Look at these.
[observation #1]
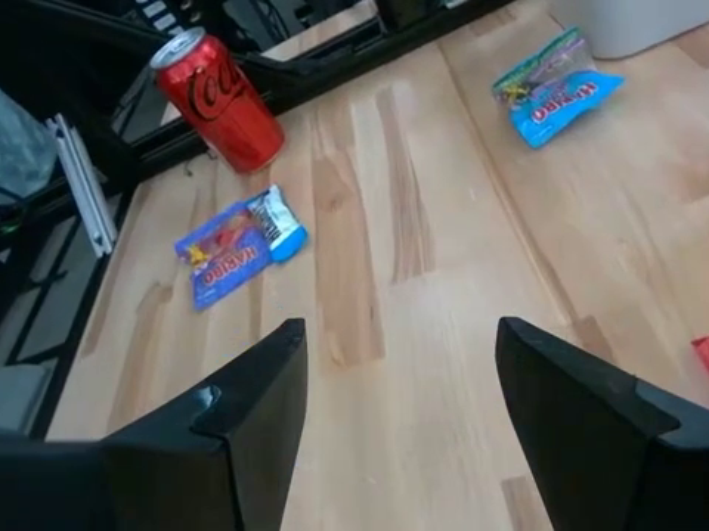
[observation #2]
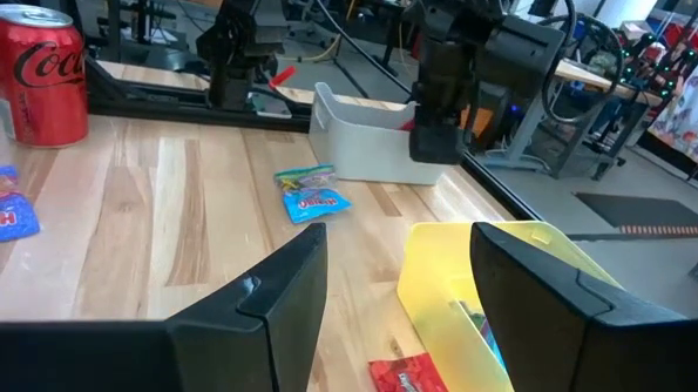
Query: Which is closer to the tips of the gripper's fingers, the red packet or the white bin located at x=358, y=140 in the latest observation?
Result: red packet
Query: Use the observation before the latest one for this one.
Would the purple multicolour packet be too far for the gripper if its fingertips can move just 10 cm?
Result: Yes
